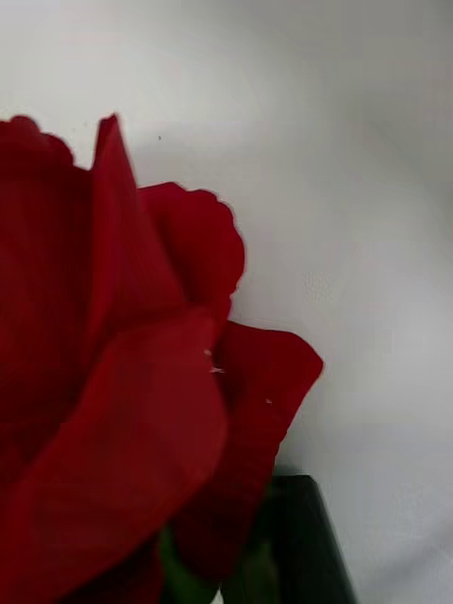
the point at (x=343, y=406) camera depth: 0.093 metres
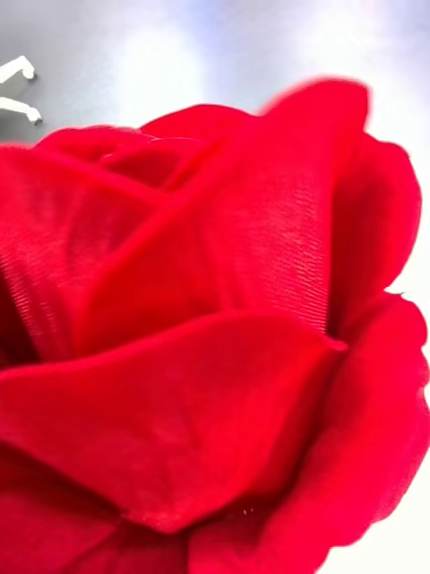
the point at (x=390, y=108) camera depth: 1.407 metres
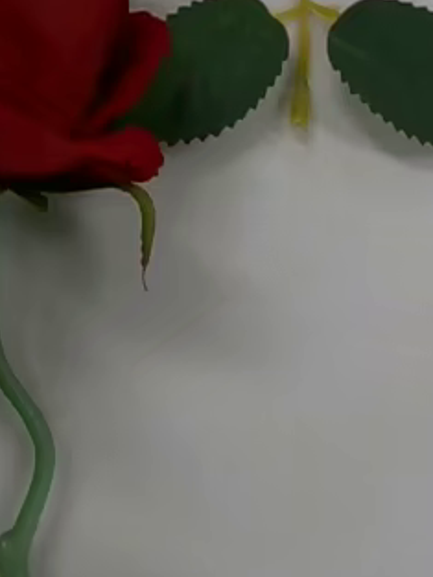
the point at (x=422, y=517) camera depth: 0.166 metres
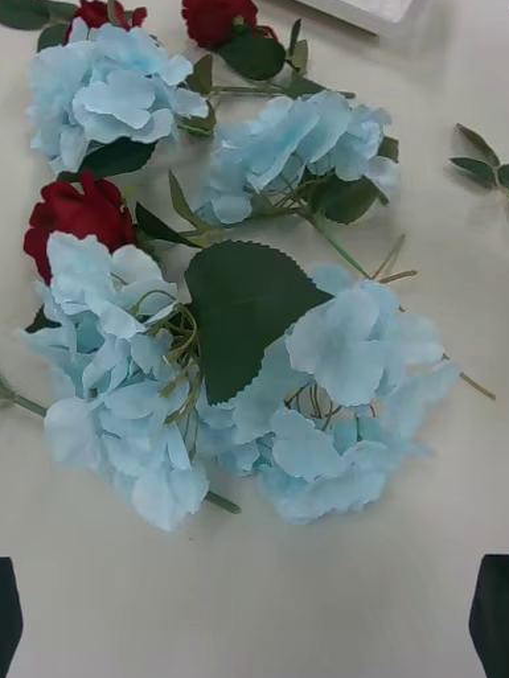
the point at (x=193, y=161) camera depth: 0.470 metres
